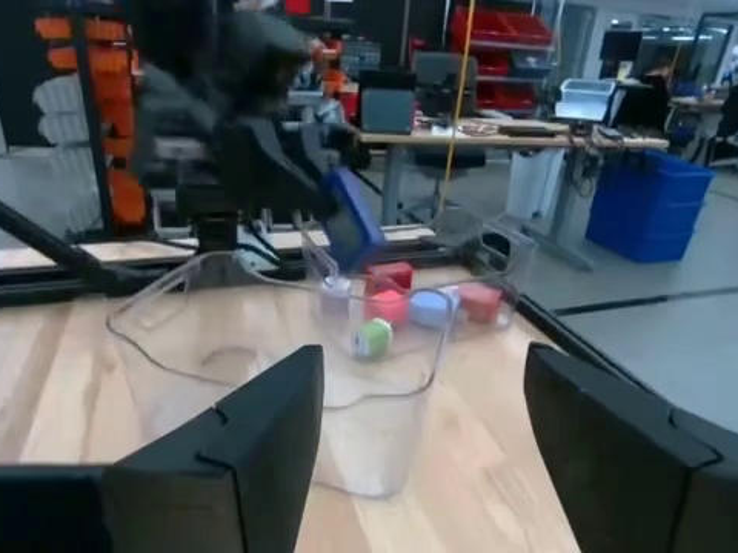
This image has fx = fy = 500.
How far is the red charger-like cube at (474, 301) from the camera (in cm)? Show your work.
Real span ≈ 4.7 cm
Edges: (460, 298), (498, 307)
Span in the image = √((498 - 460)² + (307 - 298)²) = 39 px
Distance from the camera = focal length · real span / span in the image = 500 · 4.7 / 39 = 60.3 cm
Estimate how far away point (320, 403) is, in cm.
9.9
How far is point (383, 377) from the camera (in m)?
0.504
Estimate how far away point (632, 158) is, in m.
3.040
